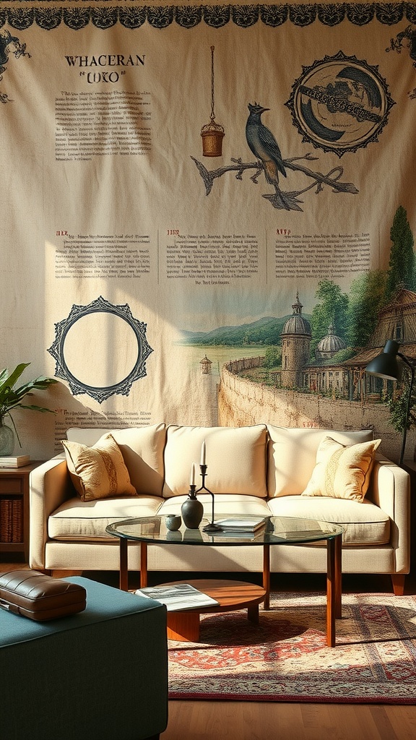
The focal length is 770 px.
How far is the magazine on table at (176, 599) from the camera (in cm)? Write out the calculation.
Edge pixels: (135, 592), (218, 603)
Real span: about 34.4 cm
Apparent span = sqrt((218 - 135)^2 + (603 - 592)^2) = 84 px
Depth = focal length * real span / apparent span = 770 * 34.4 / 84 = 315.3 cm
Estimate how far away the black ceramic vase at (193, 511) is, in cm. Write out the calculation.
Edge pixels: (192, 489), (192, 529)
Real span: about 17.9 cm
Apparent span = 529 - 489 = 40 px
Depth = focal length * real span / apparent span = 770 * 17.9 / 40 = 344.6 cm
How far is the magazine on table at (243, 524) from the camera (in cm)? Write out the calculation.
Edge pixels: (215, 524), (265, 523)
Real span: about 21.9 cm
Apparent span = sqrt((265 - 215)^2 + (524 - 523)^2) = 50 px
Depth = focal length * real span / apparent span = 770 * 21.9 / 50 = 337.3 cm
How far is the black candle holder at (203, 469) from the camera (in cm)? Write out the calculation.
Edge pixels: (200, 464), (217, 532)
Real span: about 30.4 cm
Apparent span = sqrt((217 - 200)^2 + (532 - 464)^2) = 70 px
Depth = focal length * real span / apparent span = 770 * 30.4 / 70 = 334.4 cm
